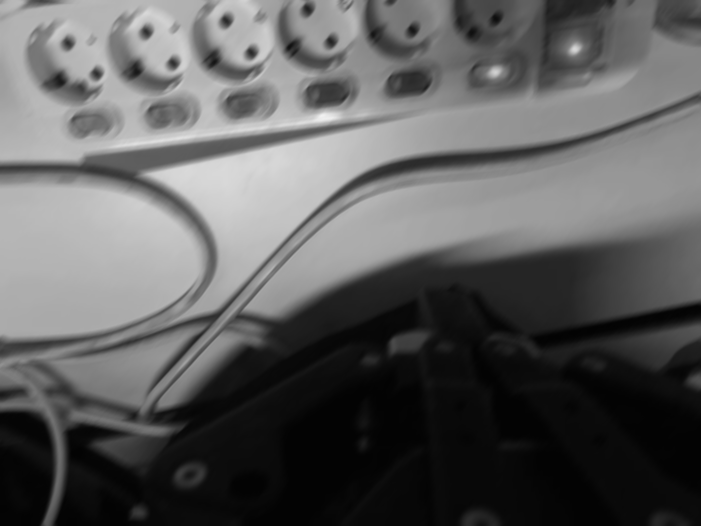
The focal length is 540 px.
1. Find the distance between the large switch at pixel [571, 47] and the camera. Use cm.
26.1 cm
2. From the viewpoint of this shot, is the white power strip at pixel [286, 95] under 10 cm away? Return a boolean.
false
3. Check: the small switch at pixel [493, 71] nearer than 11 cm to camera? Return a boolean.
false
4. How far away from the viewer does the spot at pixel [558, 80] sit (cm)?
26.8 cm
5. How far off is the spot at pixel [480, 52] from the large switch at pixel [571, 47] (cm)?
4.5 cm
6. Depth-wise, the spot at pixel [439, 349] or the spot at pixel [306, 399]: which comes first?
the spot at pixel [306, 399]
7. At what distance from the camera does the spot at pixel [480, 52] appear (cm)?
26.0 cm
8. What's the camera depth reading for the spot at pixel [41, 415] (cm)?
41.5 cm
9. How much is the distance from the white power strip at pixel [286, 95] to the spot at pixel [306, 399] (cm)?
20.0 cm
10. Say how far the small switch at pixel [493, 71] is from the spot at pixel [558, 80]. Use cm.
3.4 cm
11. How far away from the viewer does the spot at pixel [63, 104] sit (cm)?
27.2 cm
